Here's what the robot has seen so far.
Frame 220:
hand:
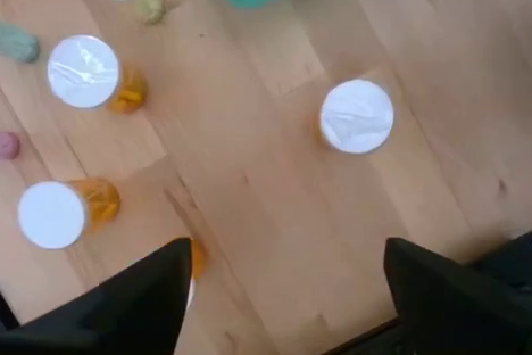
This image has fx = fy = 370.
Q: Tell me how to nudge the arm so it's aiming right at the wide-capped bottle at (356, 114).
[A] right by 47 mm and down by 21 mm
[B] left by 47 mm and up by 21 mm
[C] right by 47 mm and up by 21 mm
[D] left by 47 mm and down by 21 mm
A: C
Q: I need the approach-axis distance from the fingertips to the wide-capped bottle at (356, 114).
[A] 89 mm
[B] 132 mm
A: B
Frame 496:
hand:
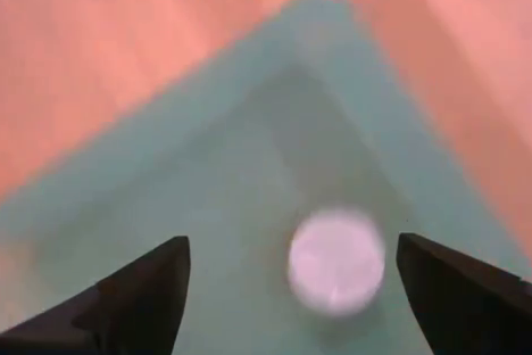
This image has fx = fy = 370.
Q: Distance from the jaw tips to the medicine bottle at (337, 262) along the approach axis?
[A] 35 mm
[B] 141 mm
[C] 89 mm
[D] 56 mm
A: D
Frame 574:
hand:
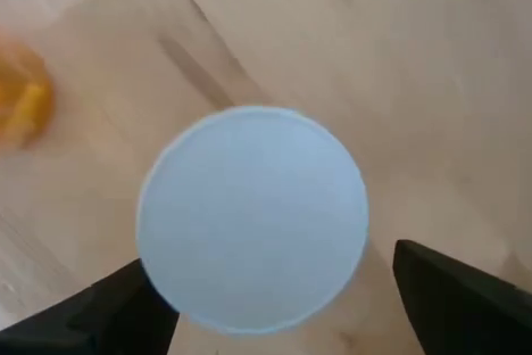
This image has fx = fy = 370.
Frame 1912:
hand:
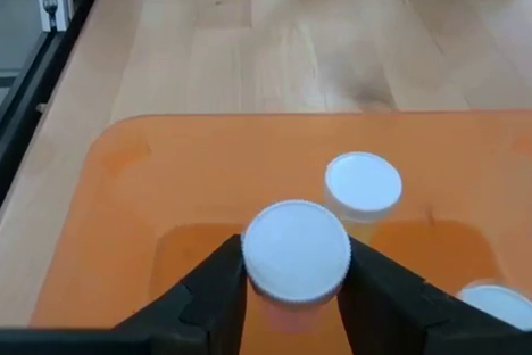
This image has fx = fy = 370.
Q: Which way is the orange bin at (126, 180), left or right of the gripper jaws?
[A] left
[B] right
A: A
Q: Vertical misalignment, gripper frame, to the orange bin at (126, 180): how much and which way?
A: up by 6 mm
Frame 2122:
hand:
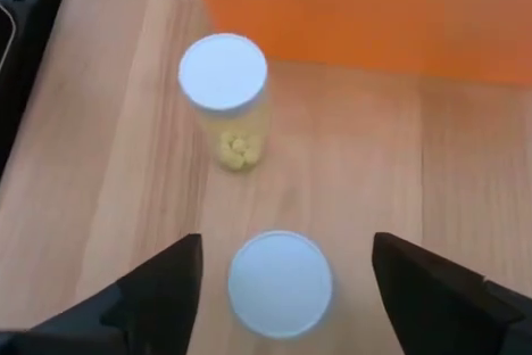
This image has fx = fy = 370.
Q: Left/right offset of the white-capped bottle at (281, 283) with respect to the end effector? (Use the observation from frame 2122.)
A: left by 6 mm
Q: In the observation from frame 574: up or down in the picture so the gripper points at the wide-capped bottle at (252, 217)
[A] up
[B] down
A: A
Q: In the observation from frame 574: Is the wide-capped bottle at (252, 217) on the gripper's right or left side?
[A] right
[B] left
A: B
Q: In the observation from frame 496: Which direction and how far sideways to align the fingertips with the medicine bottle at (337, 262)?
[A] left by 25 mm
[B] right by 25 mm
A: B
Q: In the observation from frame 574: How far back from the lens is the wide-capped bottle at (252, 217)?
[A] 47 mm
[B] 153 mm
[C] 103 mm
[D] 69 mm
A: D
